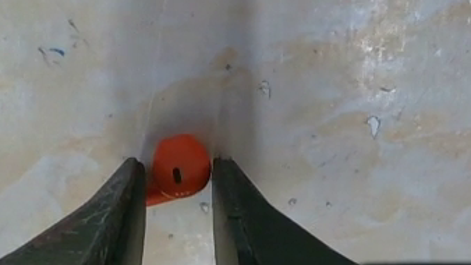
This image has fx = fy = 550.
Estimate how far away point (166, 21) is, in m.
0.13
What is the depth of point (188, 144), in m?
0.14
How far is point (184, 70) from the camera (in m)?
0.14
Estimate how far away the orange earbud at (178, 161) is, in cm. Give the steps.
Real size ≈ 1.6 cm
Edges: (178, 135), (178, 197)
Size in pixels = 197 - 135 = 62 px
Depth = focal length · real size / size in pixels = 550 · 1.6 / 62 = 14.2 cm
